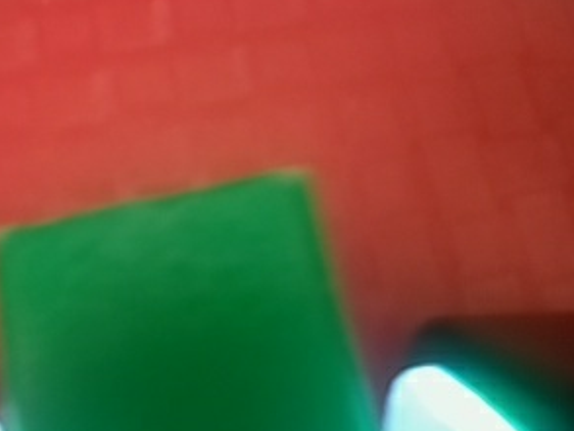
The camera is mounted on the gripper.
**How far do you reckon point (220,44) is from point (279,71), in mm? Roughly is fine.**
7 mm

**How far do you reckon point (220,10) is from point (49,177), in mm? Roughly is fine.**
26 mm

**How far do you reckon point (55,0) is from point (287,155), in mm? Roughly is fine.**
31 mm

